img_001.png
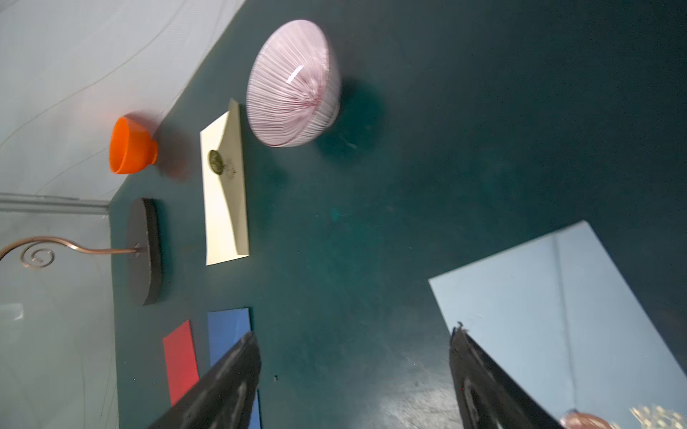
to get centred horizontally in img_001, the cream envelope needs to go right.
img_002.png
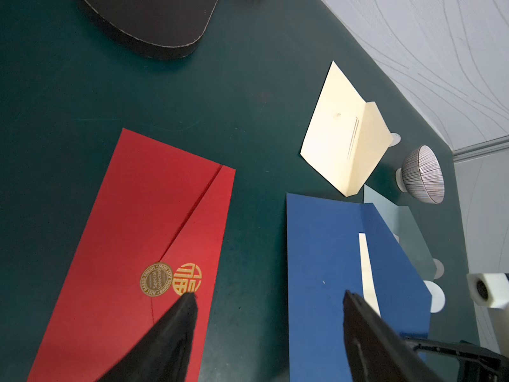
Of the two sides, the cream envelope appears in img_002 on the right.
